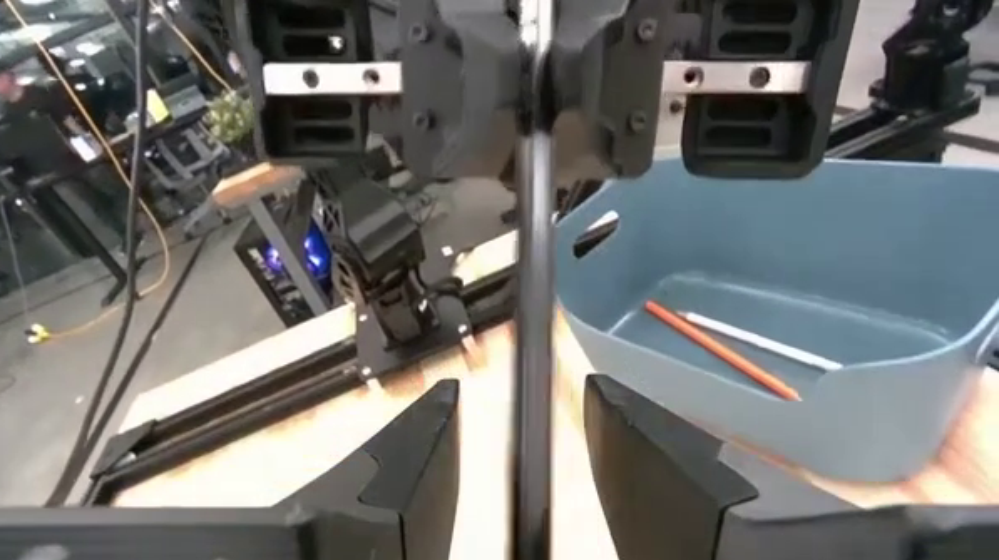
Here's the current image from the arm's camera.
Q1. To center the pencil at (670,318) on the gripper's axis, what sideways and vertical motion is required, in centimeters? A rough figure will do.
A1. 17 cm right, 12 cm down

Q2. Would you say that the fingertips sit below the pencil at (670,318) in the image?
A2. yes

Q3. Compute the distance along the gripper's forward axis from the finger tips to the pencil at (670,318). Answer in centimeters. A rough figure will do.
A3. 35 cm

